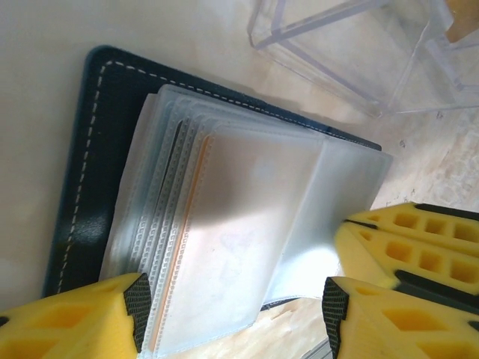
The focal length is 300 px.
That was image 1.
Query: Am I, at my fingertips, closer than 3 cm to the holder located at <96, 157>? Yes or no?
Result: No
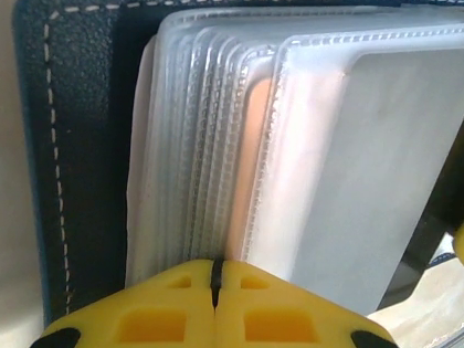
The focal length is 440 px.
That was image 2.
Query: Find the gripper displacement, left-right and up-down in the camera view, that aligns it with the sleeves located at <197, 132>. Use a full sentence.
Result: Getting the TCP in line with the sleeves located at <197, 132> takes 0.3 cm left and 3.9 cm up.
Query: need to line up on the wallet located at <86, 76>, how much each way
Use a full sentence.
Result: In the wrist camera view, aligning the jaws with the wallet located at <86, 76> takes a move of 2.0 cm left and 4.9 cm up.
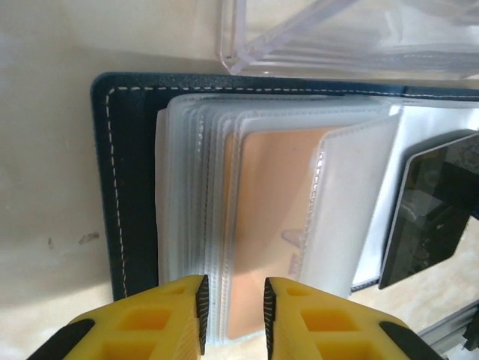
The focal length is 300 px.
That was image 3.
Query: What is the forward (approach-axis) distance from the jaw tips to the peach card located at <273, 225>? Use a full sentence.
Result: The along-axis distance from the fingertips to the peach card located at <273, 225> works out to 1.1 cm.
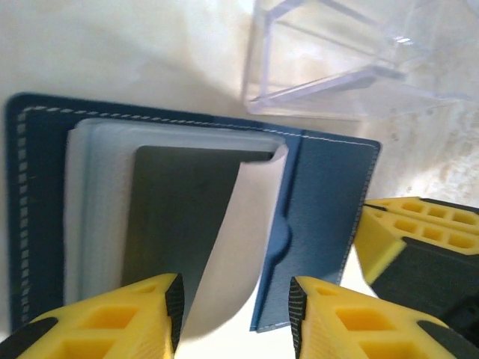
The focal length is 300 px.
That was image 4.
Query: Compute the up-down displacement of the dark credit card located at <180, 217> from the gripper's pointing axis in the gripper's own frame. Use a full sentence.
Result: In gripper coordinates, the vertical delta from the gripper's pointing axis to the dark credit card located at <180, 217> is 2.1 cm up.
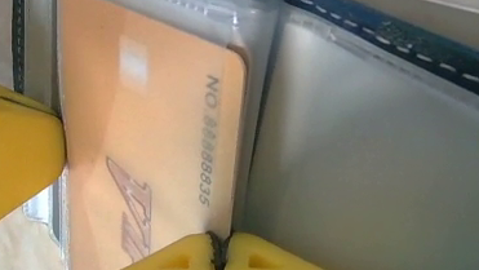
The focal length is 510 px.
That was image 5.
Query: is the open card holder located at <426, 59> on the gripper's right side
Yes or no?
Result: Yes
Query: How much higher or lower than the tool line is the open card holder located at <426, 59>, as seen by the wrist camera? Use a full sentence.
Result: In gripper coordinates, the vertical delta from the gripper's pointing axis to the open card holder located at <426, 59> is 4.3 cm up.
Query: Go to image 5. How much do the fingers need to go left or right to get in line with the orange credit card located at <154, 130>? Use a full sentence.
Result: The off-center distance of the orange credit card located at <154, 130> from the gripper centerline is 1.3 cm left.
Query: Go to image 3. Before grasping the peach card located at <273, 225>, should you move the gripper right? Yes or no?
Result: Yes
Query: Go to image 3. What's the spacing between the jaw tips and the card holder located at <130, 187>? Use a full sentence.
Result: The gap between the jaw tips and the card holder located at <130, 187> is about 4.6 cm.
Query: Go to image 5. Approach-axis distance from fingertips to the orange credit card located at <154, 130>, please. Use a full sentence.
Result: The approach-axis offset between the TCP and the orange credit card located at <154, 130> is 1.5 cm.
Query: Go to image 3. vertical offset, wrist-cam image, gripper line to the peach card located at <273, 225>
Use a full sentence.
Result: Relative to where the jaws point in the wrist view, the peach card located at <273, 225> is 1.7 cm up.
